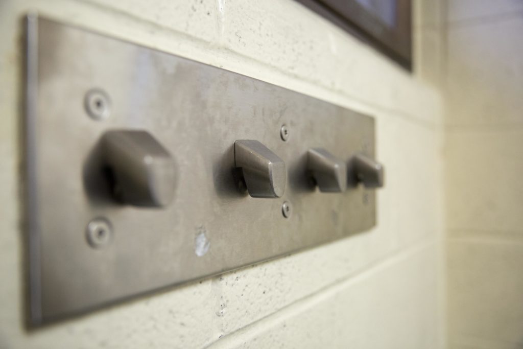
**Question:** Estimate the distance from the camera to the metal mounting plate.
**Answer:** Looks like 46.2 centimeters.

